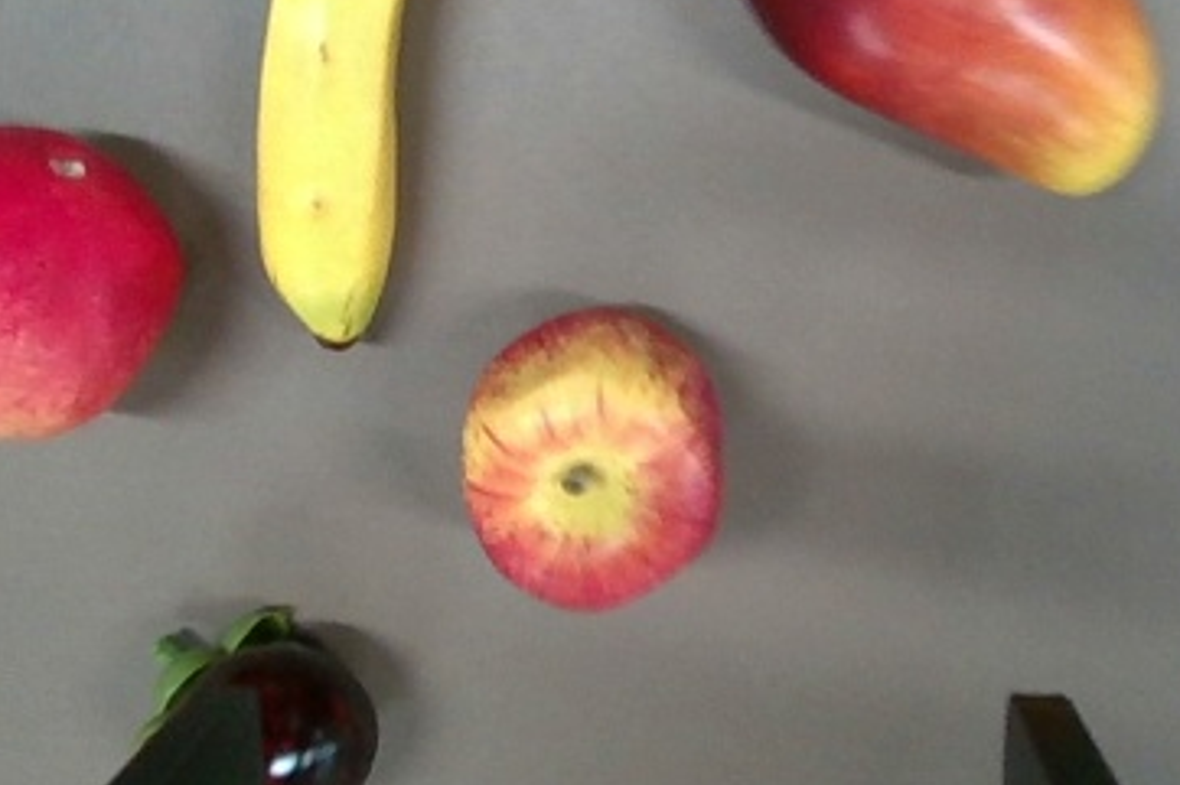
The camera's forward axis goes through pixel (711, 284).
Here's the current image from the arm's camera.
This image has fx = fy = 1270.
Estimate where the apple is relative to the camera in 3D, returning x, y, z in centimeters with axes x right, y down, z forward.
Answer: -2.8, 4.1, 30.6
